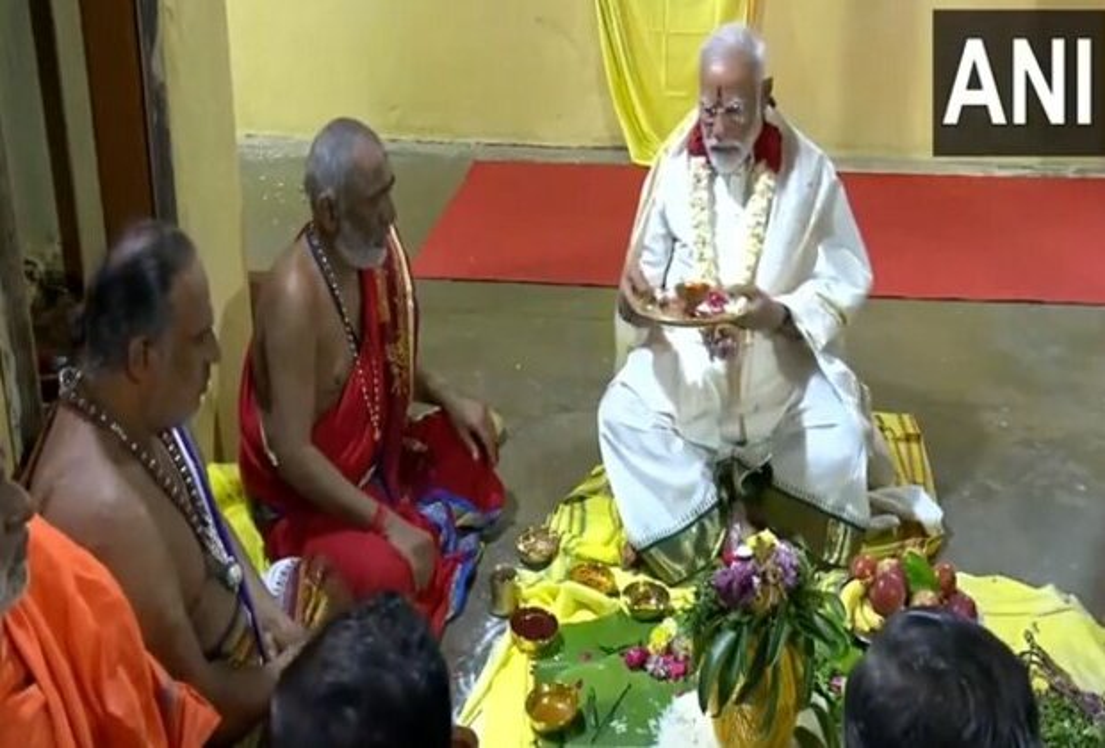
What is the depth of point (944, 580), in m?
3.40
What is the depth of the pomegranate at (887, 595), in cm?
333.4
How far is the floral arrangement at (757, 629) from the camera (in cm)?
269.1
